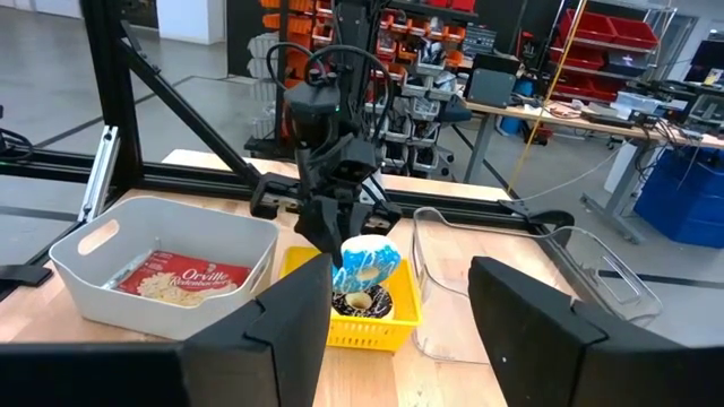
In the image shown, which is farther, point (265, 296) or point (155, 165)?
point (155, 165)

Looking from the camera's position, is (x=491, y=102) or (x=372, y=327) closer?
(x=372, y=327)

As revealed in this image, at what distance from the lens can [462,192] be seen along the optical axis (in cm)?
78.2

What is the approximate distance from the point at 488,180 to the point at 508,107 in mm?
996

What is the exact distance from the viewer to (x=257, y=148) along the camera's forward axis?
272.0 centimetres

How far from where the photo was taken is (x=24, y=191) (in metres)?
1.938

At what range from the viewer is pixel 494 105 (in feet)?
7.097

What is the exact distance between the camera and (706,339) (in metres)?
1.798

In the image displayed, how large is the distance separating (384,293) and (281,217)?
0.906 ft

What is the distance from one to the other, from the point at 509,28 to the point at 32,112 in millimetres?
4481

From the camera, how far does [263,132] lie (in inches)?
111.44

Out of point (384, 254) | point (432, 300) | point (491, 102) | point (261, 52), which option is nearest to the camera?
point (384, 254)

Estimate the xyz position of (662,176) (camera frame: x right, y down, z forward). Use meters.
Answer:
(2.270, -0.214, 2.746)

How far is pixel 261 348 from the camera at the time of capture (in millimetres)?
56

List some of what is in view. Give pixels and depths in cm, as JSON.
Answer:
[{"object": "grey tub", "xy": [97, 244], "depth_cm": 40.5}, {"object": "red popcorn packet", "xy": [170, 284], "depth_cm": 42.1}]

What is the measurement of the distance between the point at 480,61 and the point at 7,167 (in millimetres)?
2057

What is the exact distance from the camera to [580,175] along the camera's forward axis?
350.7 cm

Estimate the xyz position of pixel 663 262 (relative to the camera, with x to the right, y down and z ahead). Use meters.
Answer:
(1.966, 0.380, 2.368)
